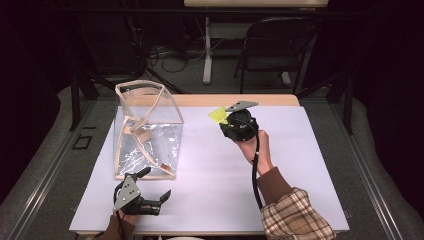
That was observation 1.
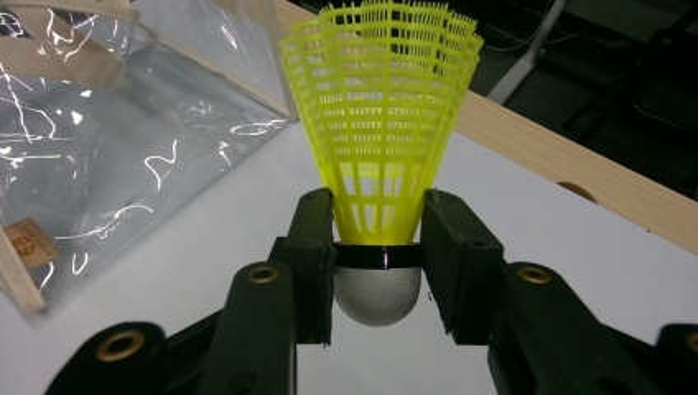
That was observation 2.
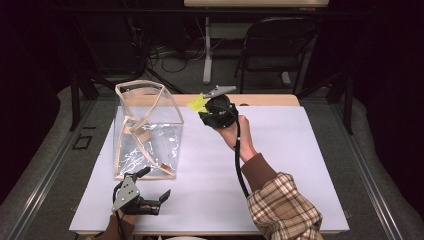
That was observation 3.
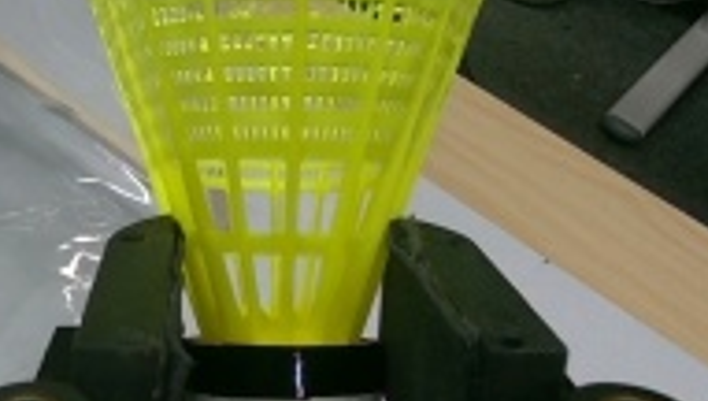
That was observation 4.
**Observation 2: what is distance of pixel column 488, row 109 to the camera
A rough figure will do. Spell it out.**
forty-one centimetres

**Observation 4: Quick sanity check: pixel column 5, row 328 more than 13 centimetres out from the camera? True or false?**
true

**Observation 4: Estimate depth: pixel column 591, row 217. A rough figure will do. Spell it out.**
forty-three centimetres

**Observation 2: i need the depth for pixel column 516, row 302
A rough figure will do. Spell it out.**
six centimetres

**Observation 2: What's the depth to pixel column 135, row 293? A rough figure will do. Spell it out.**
twenty-four centimetres

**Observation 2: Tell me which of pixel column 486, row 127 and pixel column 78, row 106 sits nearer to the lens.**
pixel column 78, row 106

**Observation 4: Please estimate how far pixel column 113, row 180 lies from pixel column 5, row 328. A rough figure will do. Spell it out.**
nine centimetres

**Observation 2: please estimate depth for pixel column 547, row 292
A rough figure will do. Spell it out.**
six centimetres

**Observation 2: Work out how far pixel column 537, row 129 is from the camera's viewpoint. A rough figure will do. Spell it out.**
forty centimetres

